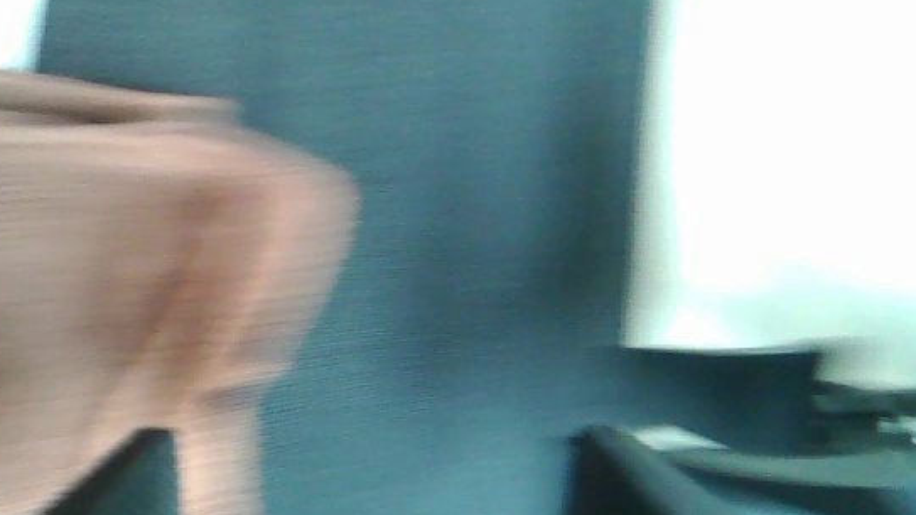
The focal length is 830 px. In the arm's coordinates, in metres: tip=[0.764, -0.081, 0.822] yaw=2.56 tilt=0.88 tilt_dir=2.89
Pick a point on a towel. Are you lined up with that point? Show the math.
Towel: pixel (44, 325)
Spot straight below the gripper: (59, 385)
Gap right in the picture ≈ -0.002 m
Gap up in the picture ≈ 0.013 m
Picture right, in the arm's axes = (cos(yaw), sin(yaw)) = (cos(2.56), sin(2.56)) = (-0.836, 0.549)
Picture up, in the arm's axes = (-sin(yaw), cos(yaw)) = (-0.549, -0.836)
Move = gap right × picture right + gap up × picture up = -0.002 × (-0.836, 0.549) + 0.013 × (-0.549, -0.836) = (-0.005, -0.012) m
Target = tip + move = (0.764, -0.081) + (-0.005, -0.012) = (0.759, -0.093) m
Distance to move = √((-0.005)² + (-0.012)²) = 0.013 m
Lined up (within 0.02 m)? 0.013 < 0.02, so yes
